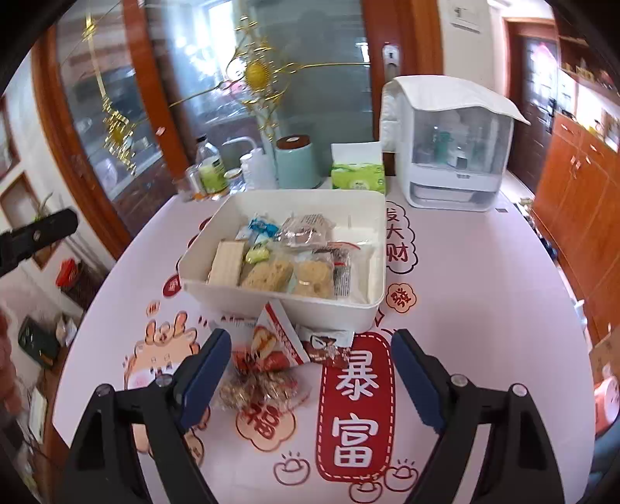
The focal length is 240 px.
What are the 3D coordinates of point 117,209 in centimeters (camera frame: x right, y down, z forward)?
(-101.5, -30.0, 91.4)

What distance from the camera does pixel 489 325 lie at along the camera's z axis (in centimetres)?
28.3

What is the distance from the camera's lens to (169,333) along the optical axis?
0.354 meters

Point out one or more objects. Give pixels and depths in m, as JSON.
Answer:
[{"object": "tabletop", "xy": [484, 310], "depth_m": 0.302}]

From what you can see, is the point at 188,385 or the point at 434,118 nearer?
the point at 188,385

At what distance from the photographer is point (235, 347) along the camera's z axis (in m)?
0.263

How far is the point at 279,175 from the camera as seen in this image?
57.7cm

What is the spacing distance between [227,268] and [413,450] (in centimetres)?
38.8

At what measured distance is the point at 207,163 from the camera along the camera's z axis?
57.7cm

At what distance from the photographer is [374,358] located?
290mm

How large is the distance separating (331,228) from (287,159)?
0.697ft

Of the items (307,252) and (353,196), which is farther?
(353,196)

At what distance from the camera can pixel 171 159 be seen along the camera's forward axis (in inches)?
24.96

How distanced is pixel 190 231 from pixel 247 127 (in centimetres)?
33.2

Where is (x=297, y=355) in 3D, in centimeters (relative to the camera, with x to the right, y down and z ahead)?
(-1.7, 11.4, 29.0)

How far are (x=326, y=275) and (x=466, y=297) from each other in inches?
9.33

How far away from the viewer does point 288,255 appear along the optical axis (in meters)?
0.399

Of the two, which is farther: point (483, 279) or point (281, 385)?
point (483, 279)
